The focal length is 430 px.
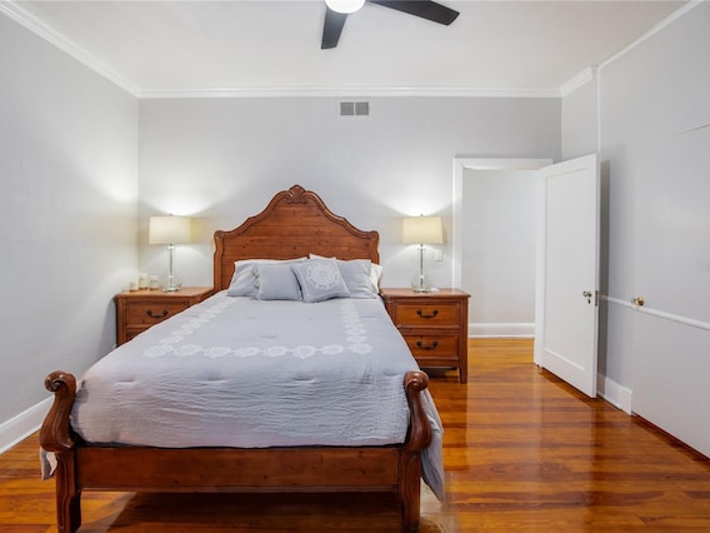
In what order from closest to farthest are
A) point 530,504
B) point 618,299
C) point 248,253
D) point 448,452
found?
point 530,504
point 448,452
point 618,299
point 248,253

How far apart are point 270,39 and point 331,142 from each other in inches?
48.4

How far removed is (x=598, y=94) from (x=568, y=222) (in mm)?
1073

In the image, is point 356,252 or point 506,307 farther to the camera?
point 506,307

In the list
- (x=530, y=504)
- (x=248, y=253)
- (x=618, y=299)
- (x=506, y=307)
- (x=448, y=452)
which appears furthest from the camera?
(x=506, y=307)

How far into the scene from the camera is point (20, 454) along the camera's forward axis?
2.49m

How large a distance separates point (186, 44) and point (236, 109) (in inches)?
39.1

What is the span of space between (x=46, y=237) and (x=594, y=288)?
13.1 ft

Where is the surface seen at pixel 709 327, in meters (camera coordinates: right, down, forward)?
(2.00, 0.34, 2.51)

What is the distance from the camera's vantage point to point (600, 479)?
7.54 ft

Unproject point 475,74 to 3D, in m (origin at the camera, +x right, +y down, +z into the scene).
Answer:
(1.06, -1.69, 3.84)

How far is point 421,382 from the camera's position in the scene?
5.92 ft

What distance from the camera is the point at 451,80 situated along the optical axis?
399 cm

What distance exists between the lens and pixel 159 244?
13.7 ft

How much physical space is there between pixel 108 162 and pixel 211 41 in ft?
4.61

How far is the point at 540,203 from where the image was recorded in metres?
4.17

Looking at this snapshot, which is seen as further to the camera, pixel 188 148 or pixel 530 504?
pixel 188 148

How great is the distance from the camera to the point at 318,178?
13.8 feet

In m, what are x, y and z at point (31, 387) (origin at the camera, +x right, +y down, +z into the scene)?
(-2.14, 0.80, 2.80)

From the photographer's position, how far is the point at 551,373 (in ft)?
13.2

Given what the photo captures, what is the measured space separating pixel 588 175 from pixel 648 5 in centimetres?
115

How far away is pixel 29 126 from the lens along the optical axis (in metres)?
2.74
